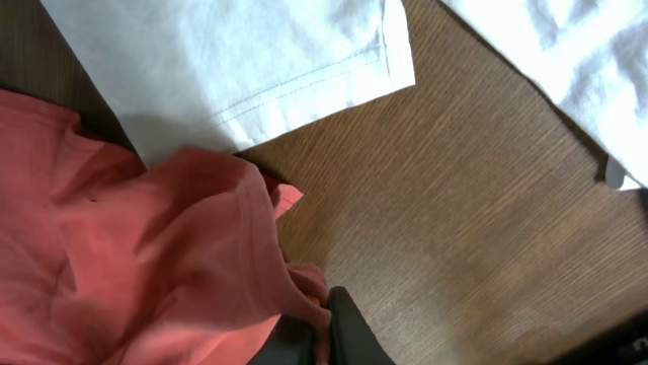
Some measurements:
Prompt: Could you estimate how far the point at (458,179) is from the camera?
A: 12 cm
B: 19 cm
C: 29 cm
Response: B

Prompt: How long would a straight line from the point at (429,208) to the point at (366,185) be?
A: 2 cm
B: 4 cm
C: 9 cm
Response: B

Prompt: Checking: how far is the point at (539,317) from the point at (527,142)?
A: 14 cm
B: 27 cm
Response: A

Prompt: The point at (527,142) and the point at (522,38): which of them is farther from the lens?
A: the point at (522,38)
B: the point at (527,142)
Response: B

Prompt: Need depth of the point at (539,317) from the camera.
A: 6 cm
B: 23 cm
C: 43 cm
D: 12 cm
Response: B

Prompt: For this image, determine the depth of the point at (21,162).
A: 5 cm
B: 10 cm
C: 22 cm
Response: C

